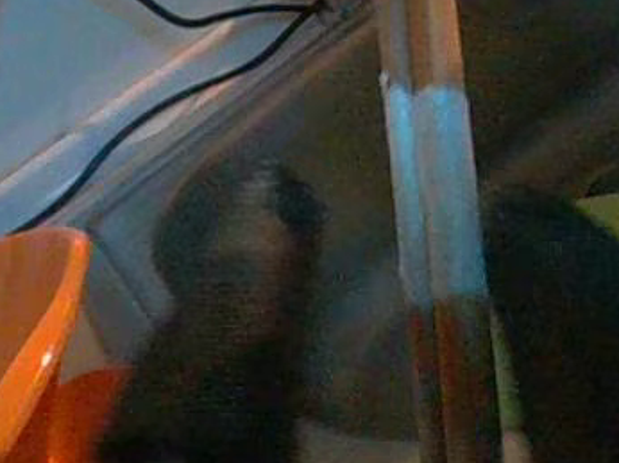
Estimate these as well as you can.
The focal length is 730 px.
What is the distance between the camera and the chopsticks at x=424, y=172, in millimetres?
86 millimetres
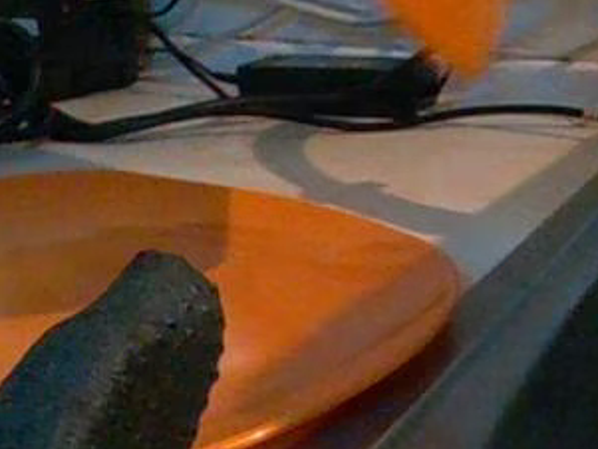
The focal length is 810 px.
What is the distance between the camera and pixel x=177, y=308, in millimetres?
91 millimetres
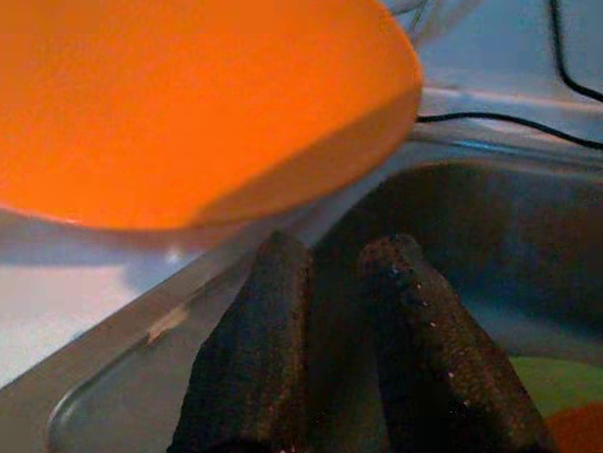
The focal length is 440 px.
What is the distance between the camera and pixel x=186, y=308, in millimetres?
183 millimetres
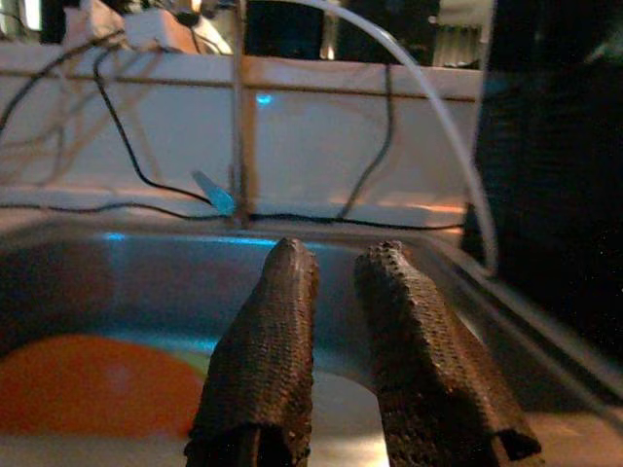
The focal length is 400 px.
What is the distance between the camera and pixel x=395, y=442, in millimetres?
68 millimetres
